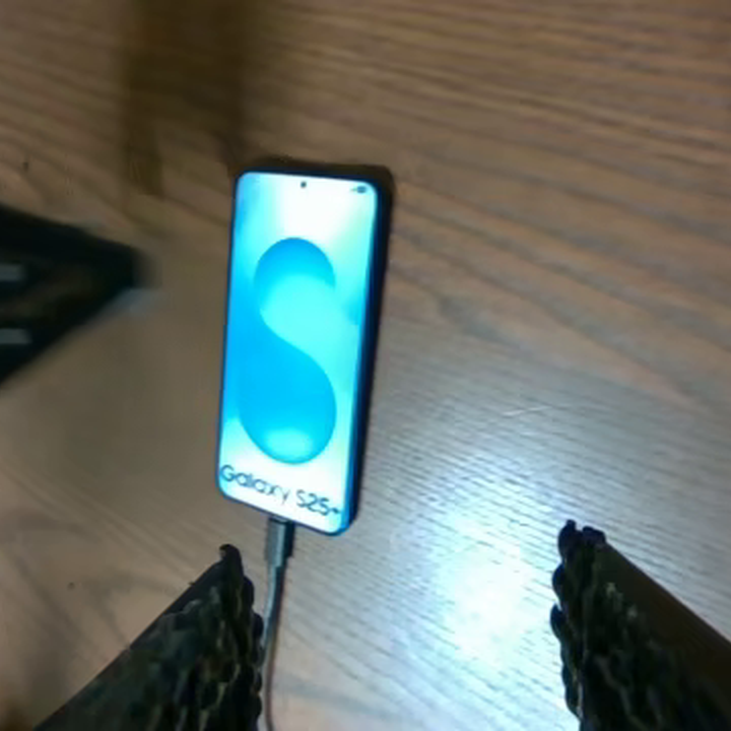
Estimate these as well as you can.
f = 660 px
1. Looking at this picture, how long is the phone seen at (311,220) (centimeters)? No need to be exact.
16 cm.
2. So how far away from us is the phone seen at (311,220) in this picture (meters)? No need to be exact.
The phone seen at (311,220) sits about 0.28 m away.
